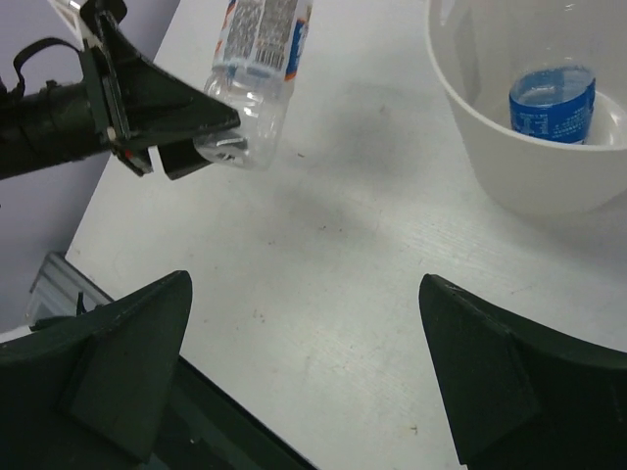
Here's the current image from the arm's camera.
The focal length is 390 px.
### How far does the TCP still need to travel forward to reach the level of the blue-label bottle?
8.4 in

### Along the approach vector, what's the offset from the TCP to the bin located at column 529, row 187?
5.5 in

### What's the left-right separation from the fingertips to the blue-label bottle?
Right by 8.1 in

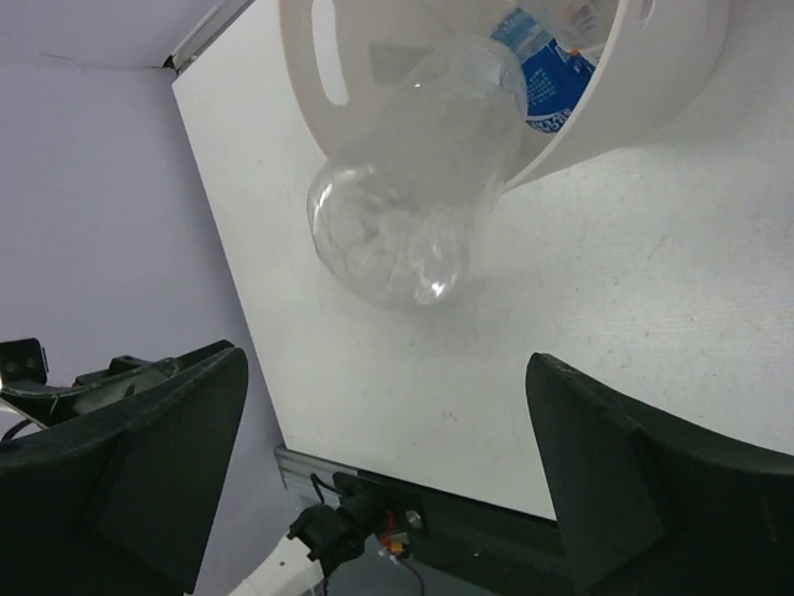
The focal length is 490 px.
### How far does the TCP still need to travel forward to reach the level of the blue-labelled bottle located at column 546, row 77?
9.8 in

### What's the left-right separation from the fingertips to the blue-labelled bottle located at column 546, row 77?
Right by 4.2 in

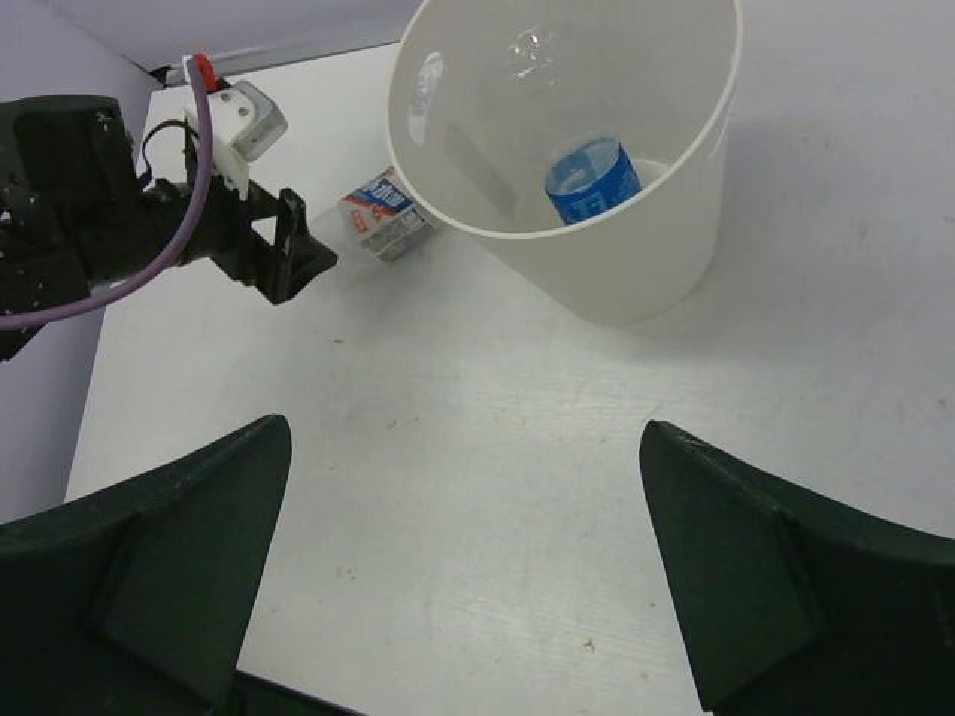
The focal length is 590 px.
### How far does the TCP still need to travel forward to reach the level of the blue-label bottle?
11.2 in

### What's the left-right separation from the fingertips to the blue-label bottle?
Right by 3.4 in

